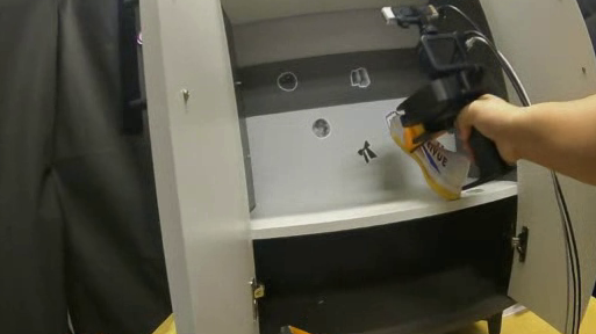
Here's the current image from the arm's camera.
**Question:** Okay, how far behind pixel (167, 230) does pixel (365, 164) sit (meters)?
**Answer:** About 0.509 m

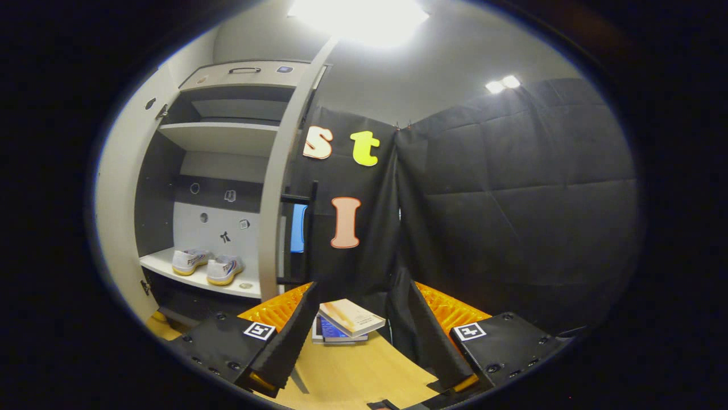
**Question:** Okay, how far behind pixel (220, 286) does pixel (507, 147) sit (meters)?
**Answer:** About 0.176 m

